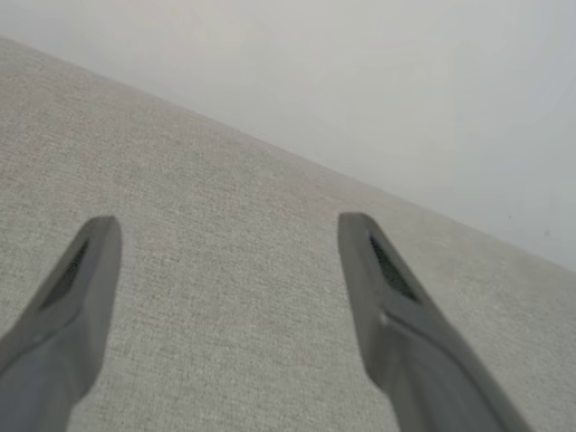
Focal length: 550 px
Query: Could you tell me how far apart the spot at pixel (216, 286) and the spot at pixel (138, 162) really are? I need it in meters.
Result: 0.098 m
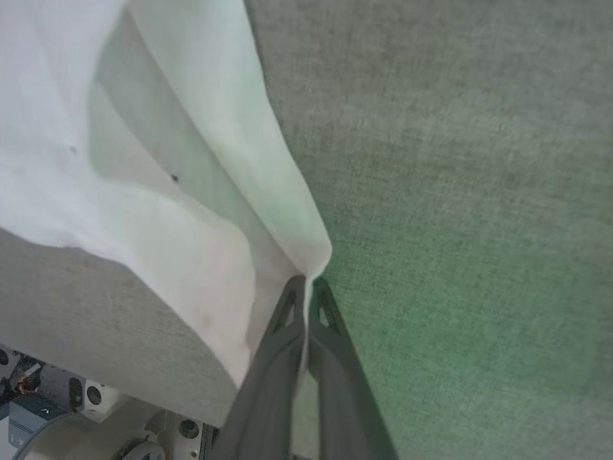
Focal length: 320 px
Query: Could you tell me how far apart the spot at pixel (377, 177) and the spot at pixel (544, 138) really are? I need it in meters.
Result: 0.045 m
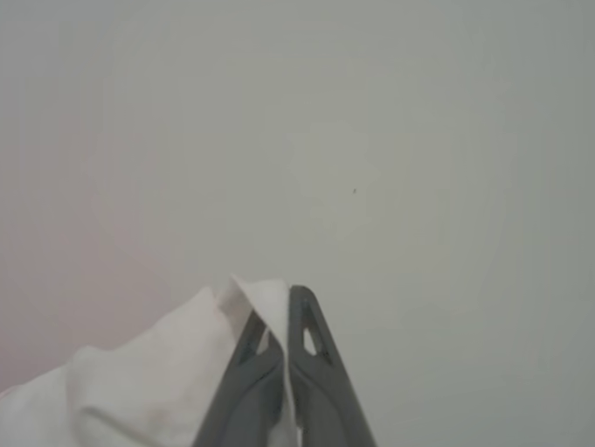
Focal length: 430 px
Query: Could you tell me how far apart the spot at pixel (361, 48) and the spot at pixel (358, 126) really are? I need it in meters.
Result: 0.055 m
